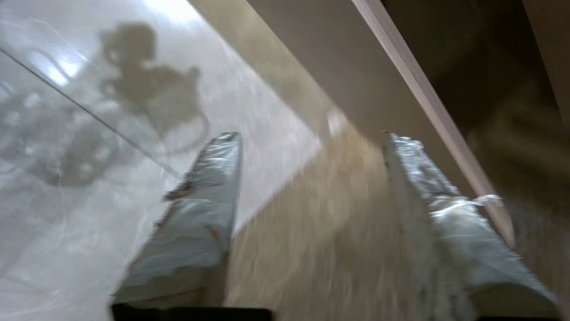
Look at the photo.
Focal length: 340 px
Input: What is the depth value of the spot at pixel (5, 242)? A rough figure will do.
Output: ~58 cm
Input: What is the depth value of the spot at pixel (248, 59)? A rough figure will do.
Output: ~56 cm
Input: What is the depth value of the spot at pixel (27, 31)? A rough figure will do.
Output: ~49 cm
Input: What is the depth value of the spot at pixel (6, 89)? A rough figure will do.
Output: ~52 cm
Input: What is the depth value of the spot at pixel (73, 265)? A rough figure will do.
Output: ~63 cm
Input: What is the depth value of the spot at pixel (182, 139)? A rough figure will do.
Output: ~60 cm
